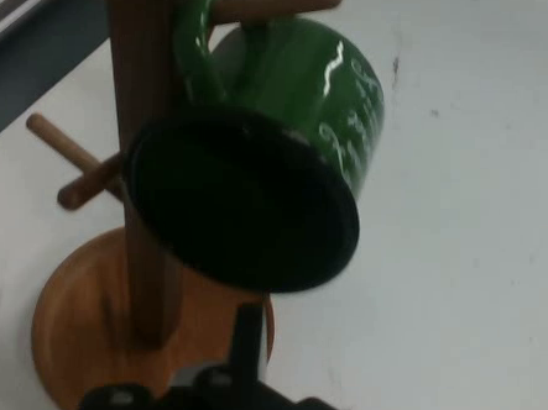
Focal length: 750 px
Of the pair the surface at (x=149, y=59) and the surface at (x=440, y=267), the one farther out is the surface at (x=440, y=267).
Looking at the surface at (x=486, y=303) and the surface at (x=251, y=224), the one further back is the surface at (x=486, y=303).
The surface at (x=188, y=33) is at a depth of 254 millimetres.
